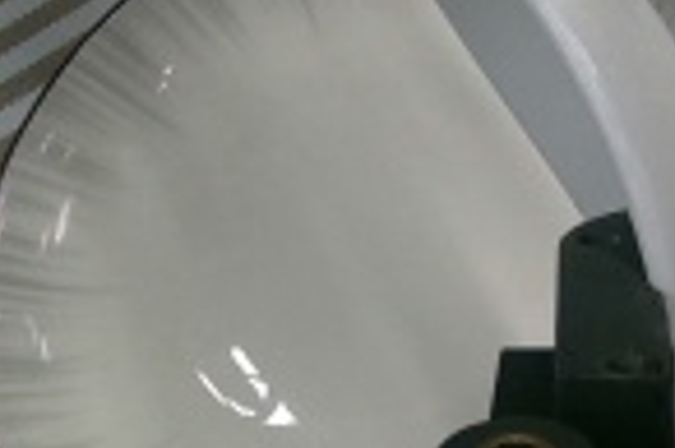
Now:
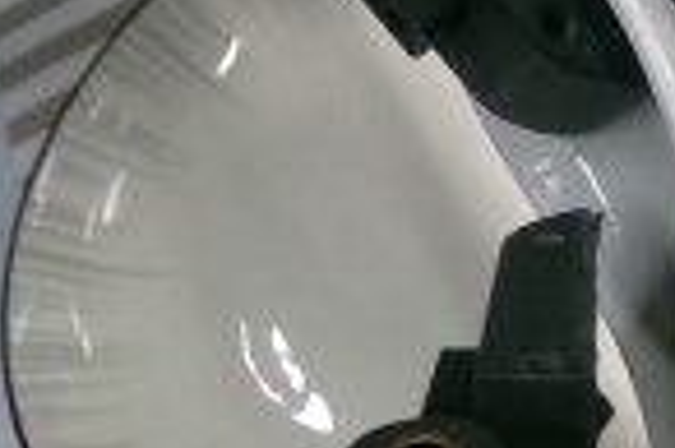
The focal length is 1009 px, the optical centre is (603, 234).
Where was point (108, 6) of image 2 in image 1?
[50, 51]
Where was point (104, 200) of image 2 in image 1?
[54, 225]
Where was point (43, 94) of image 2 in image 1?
out of view
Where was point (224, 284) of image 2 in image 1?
[171, 295]
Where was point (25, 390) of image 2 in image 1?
out of view
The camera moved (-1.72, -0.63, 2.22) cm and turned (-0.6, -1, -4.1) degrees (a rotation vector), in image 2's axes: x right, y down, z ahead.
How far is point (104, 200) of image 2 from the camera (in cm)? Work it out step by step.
Same point in image 1: (54, 225)
Lens distortion: small
With the camera's turn undone = (54, 225) rotated by (0.6, 1, 4.1) degrees = (79, 176)
Shift in x = 79 − 104 = -25 px
Pixels from centre = 79 − 603 = -524 px
Depth = (focal length × move right − pixels from centre × move ahead) ÷ shift = (1009 × (-1.72) − (-524) × 2.22) ÷ (-25) = (-1735.48 − (-1163.28)) ÷ (-25) = -572.2 ÷ (-25) = 22.9 cm
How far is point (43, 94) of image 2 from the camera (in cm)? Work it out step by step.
Same point in image 1: out of view, so can't triangulate
Depth by eye ≈ 28.7 cm
